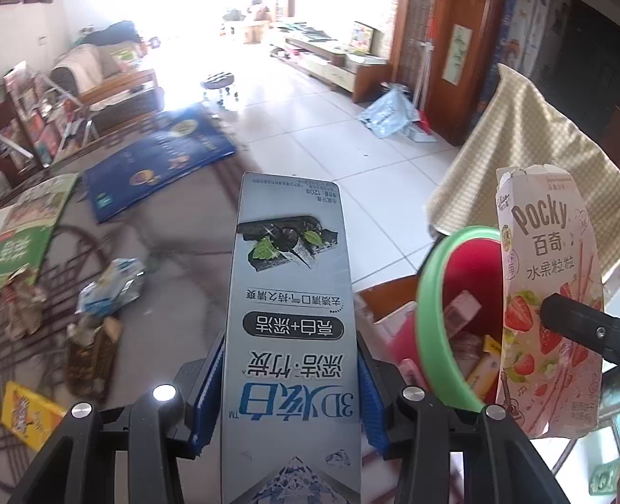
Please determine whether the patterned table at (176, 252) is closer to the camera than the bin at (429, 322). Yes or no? no
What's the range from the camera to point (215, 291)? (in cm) 29.5 centimeters
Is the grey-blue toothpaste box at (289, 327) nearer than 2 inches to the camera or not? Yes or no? no
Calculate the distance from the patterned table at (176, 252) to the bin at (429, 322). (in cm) 28.7 centimeters
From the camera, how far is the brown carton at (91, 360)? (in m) 0.211 meters
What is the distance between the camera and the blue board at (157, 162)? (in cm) 41.6 centimeters
